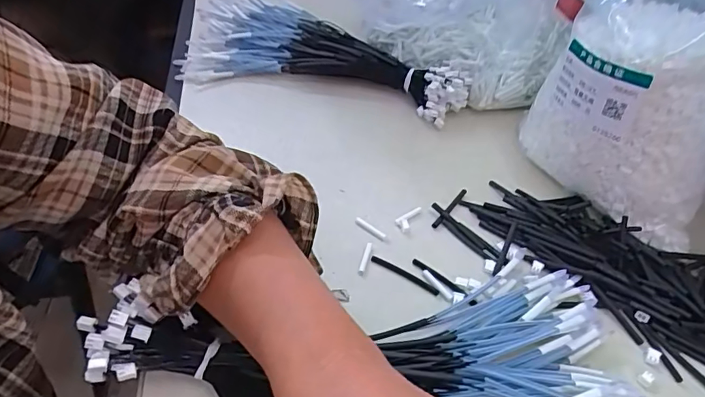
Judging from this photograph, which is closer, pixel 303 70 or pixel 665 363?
pixel 665 363

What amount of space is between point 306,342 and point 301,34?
42.0 cm

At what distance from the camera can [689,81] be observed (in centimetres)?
30.8

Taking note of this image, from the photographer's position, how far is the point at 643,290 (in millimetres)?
317

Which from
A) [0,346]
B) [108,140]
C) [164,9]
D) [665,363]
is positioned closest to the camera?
[0,346]

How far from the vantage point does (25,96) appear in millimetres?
209

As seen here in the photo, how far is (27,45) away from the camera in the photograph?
8.71 inches

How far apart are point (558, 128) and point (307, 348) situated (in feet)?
0.955

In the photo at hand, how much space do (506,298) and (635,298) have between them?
86 mm

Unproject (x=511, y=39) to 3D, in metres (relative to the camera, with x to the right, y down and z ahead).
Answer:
(0.147, -0.147, 0.457)

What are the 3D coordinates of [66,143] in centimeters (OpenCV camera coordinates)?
(-13.4, -2.6, 23.3)

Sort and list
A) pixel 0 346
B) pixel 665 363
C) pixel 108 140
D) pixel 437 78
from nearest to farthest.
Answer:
1. pixel 0 346
2. pixel 108 140
3. pixel 665 363
4. pixel 437 78

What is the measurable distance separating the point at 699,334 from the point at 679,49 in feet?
0.568

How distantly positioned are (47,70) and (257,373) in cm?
17.1

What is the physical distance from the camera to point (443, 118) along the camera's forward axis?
0.455m

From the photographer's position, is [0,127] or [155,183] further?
[155,183]

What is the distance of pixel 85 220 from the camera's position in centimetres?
27.4

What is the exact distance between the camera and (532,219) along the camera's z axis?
14.18 inches

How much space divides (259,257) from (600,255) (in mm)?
245

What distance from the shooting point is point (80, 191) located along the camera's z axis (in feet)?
0.814

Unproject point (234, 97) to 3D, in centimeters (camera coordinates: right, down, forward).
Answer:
(-11.5, -9.7, 47.8)

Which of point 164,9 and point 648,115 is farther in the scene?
point 164,9

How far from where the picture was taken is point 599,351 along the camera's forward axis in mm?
289
